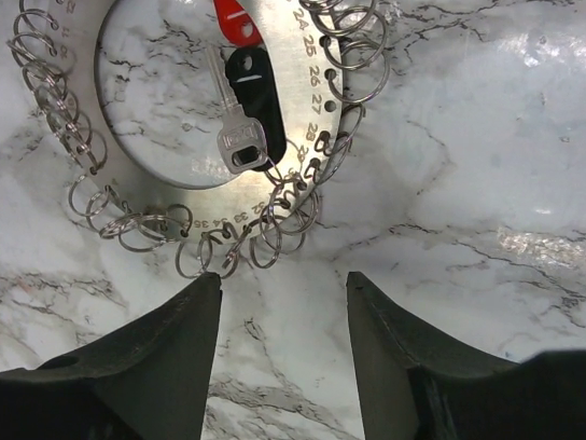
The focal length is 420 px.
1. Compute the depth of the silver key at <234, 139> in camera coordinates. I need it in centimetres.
17.7 centimetres, roughly.
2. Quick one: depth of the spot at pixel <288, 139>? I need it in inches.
Close to 6.7 inches.
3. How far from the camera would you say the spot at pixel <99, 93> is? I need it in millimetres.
196 millimetres or so.
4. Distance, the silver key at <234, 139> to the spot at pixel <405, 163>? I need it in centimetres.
I'd say 7.0 centimetres.
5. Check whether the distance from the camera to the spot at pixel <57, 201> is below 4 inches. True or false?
False.
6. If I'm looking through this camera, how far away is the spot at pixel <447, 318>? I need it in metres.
It's 0.175 metres away.
